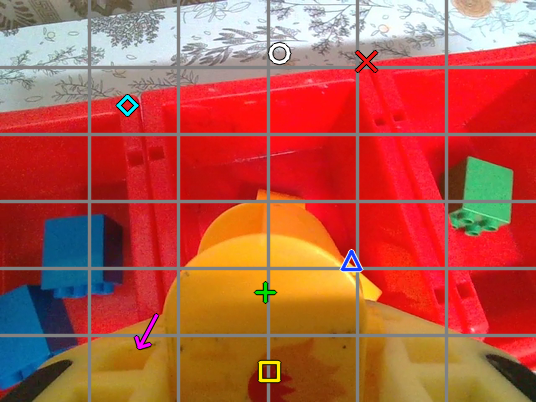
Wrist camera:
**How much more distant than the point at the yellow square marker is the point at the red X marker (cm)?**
21.2 centimetres.

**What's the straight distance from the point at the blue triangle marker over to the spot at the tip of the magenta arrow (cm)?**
17.0 centimetres.

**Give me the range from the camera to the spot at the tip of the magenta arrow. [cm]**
6.9 centimetres.

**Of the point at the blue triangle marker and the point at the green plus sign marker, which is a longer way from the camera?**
The point at the blue triangle marker.

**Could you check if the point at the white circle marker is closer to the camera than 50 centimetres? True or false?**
True.

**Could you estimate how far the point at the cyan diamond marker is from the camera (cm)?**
15.6 centimetres.

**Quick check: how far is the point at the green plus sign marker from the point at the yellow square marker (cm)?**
1.6 centimetres.

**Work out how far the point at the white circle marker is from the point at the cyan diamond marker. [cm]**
15.6 centimetres.

